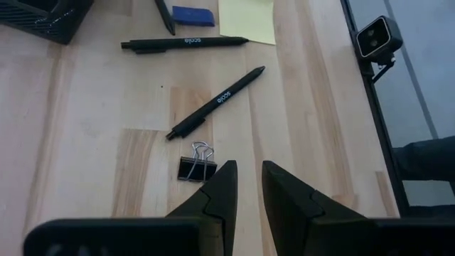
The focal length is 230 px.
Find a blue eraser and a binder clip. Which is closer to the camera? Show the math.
Blue eraser: at (188, 16), depth: about 26.4 cm
Binder clip: at (196, 168), depth: about 21.4 cm
Compare the depths: 21.4 < 26.4
Closer: binder clip
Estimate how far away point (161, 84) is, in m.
0.233
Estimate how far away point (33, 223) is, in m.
0.167
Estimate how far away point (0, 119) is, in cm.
18.0
